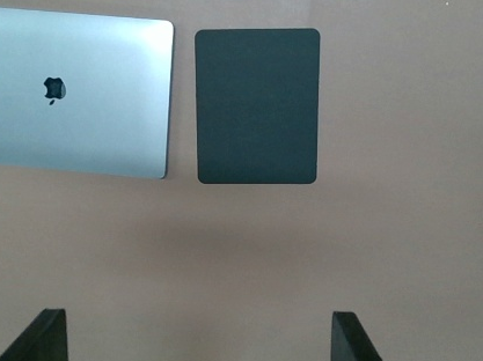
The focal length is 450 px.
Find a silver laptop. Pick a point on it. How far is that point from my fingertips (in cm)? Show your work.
Where the fingertips would meet: at (200, 321), depth ≈ 16.4 cm
Silver laptop: at (53, 89), depth ≈ 59.8 cm
Ahead = object depth − fingertip depth = 59.8 − 16.4 = 43.4 cm
Right of the fingertips ≈ -22.3 cm
Down from the fingertips ≈ -14.6 cm
Straight-line distance = √(ahead² + right² + down²) = √(43.4² + (-22.3)² + (-14.6)²) = 50.9 cm
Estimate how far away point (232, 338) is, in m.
0.668
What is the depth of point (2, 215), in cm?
64.5
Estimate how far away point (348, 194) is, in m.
0.620
